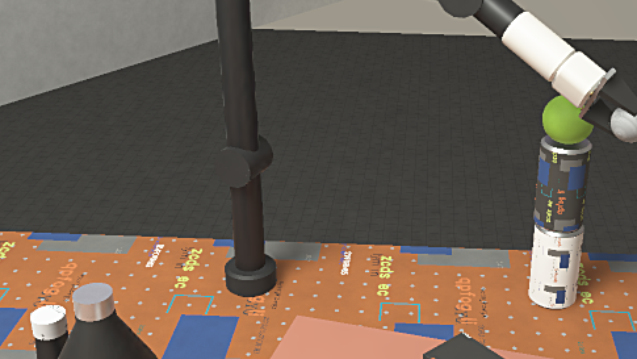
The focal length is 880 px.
Prompt: Which is nearest the camera out of the can at 554,267 and the ball at 631,125?
Response: ball

Prompt: need distance pixel 536,237 to the can at 554,267
(in mm) Leave out the unit.
Response: 47

Prompt: What is the range offset of pixel 86,263 behind pixel 434,350 in mm? Leave out the unit.
Response: 315

Prompt: What depth would a depth sensor at the camera report for pixel 230,309 in mm? Leave out the unit.
Response: 1236

Prompt: How far does the camera sit from pixel 574,193 in mm? Leave out the unit.
Response: 1125

